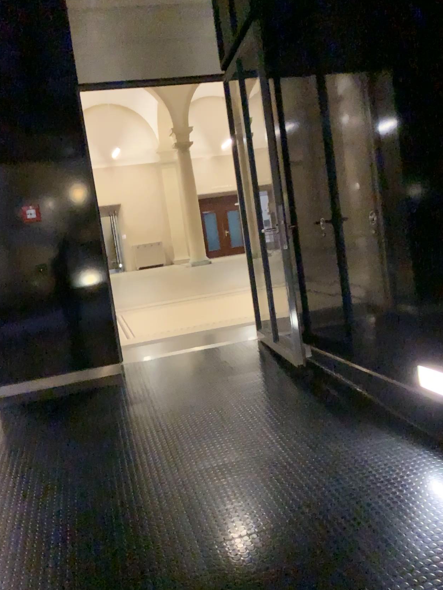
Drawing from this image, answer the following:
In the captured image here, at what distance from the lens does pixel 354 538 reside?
2.27 m

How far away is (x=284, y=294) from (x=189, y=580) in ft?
9.07

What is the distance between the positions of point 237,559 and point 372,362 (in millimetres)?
1797

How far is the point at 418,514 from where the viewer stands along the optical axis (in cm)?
238

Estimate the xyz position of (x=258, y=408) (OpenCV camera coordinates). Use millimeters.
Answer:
(241, 740, 3728)

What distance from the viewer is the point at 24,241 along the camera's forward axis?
15.2 ft

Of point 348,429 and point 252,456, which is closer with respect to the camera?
point 252,456

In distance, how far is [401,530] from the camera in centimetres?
228

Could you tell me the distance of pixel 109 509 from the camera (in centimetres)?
271

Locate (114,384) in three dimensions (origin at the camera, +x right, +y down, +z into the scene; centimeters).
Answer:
(-83, 70, 444)

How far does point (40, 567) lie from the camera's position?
7.66 feet

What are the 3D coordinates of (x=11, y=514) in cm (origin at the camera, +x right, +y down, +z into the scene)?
(-103, 107, 280)

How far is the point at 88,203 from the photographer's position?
4.76 meters

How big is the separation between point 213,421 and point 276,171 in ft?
5.94

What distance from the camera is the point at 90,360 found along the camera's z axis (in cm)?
484

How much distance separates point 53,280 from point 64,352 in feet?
2.06

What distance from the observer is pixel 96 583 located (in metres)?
2.18

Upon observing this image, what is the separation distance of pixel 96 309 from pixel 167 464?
2133 millimetres

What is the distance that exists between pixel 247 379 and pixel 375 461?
1618 mm
